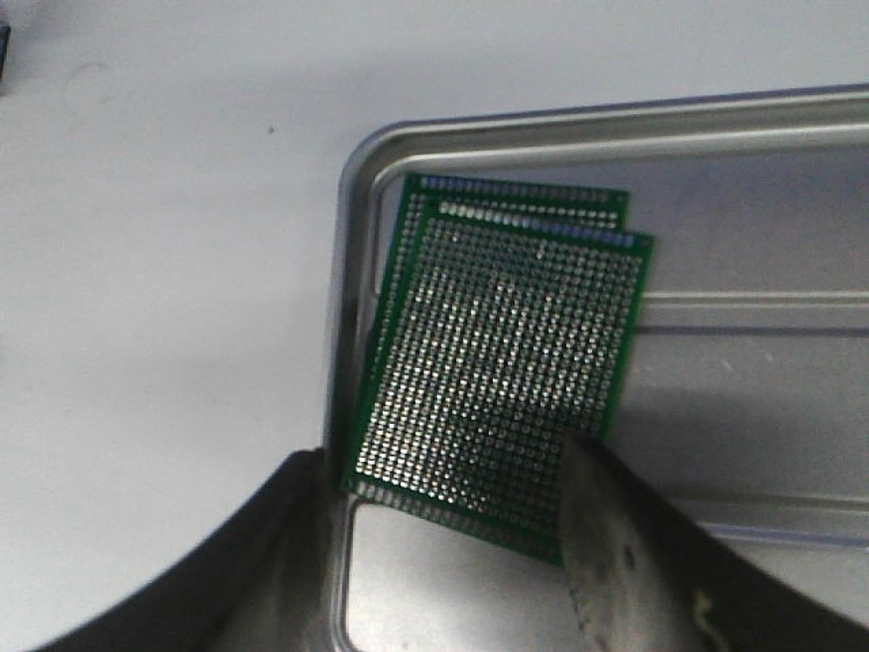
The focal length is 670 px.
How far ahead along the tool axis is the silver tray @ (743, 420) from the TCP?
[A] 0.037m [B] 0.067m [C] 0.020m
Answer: A
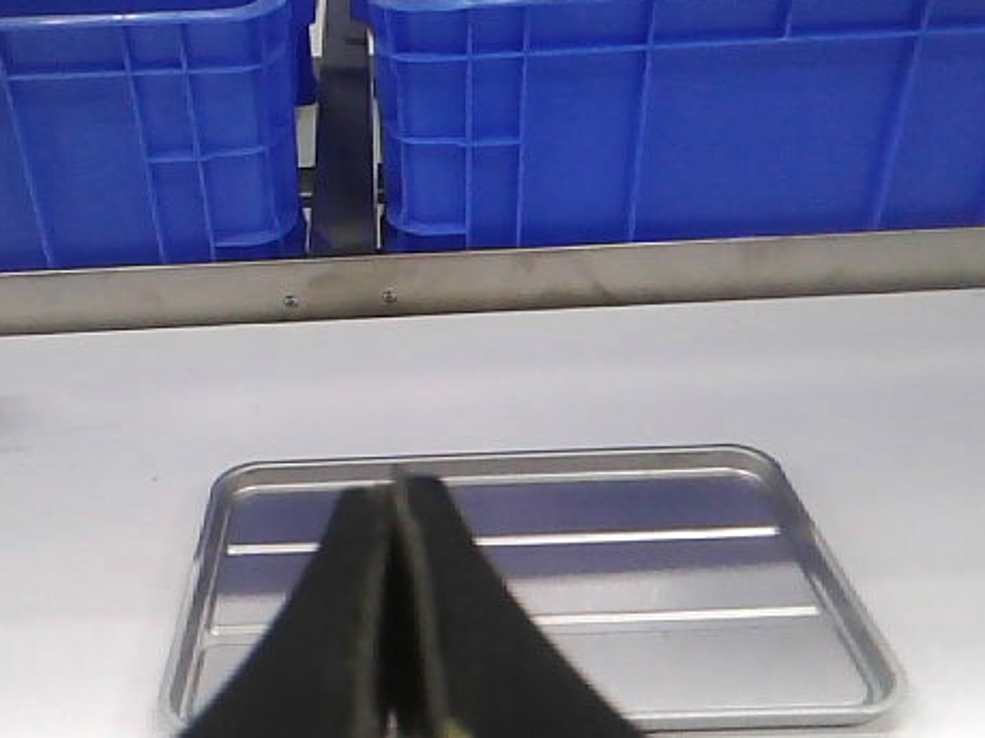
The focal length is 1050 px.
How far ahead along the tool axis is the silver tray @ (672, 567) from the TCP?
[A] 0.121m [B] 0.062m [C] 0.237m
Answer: C
